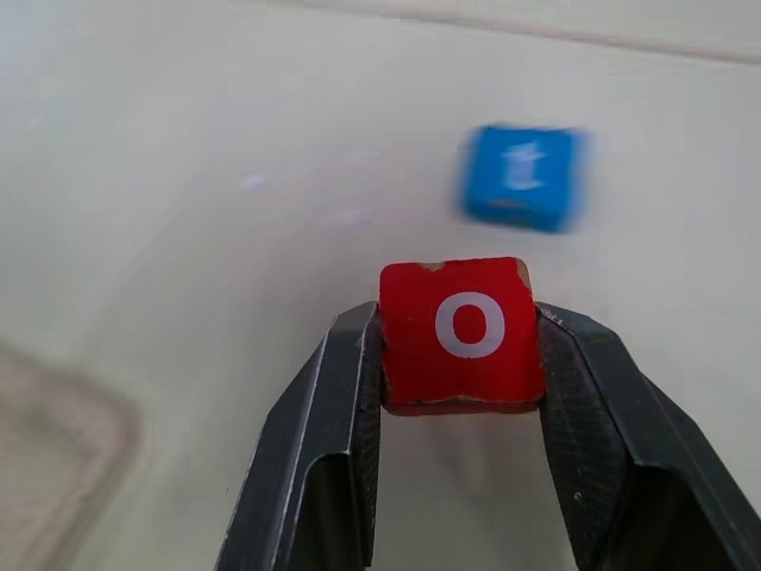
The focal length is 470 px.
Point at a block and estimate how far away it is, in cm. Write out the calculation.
Pixel: (460, 353)
Edge pixels: (457, 260), (465, 412)
Apparent size = √((465 − 457)² + (412 − 260)²) = 152 px
True size ≈ 3.2 cm
Depth = focal length × true size / apparent size = 470 × 3.2 / 152 = 9.9 cm
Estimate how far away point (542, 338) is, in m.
0.089
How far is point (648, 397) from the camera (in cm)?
6.4
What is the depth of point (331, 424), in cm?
6.5
